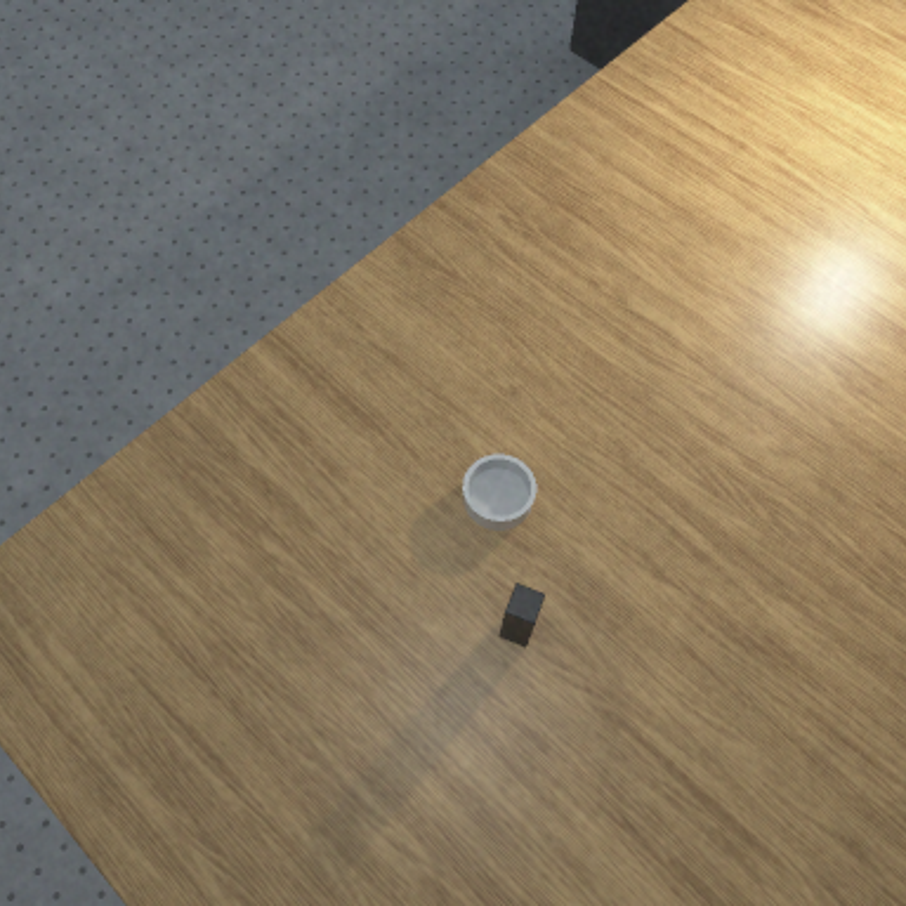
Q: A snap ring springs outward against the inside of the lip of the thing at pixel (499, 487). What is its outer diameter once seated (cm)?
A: 4.8 cm.
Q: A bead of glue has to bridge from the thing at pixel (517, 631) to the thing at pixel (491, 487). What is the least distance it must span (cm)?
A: 6.1 cm.
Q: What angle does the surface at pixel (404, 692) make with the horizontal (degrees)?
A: 0 deg.
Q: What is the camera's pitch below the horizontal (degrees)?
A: 63 deg.
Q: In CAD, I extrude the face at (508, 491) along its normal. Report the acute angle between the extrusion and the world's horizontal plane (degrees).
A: 90 deg.
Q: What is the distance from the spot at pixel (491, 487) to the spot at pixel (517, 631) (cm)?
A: 12.5 cm.
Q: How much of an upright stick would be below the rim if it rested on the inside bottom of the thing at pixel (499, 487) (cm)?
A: 1.6 cm.
